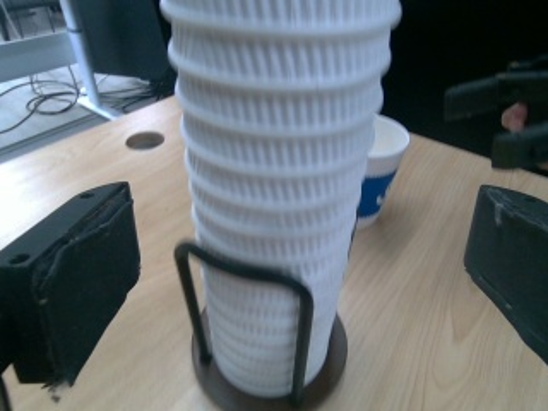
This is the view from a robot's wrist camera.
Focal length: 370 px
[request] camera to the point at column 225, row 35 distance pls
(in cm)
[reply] 10.0 centimeters
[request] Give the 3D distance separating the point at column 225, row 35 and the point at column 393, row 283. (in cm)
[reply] 26.6 centimeters
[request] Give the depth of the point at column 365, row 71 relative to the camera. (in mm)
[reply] 111 millimeters
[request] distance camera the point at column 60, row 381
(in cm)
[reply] 6.7 centimeters
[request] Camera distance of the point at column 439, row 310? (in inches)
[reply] 11.5 inches
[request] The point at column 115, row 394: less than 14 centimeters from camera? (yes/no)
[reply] no
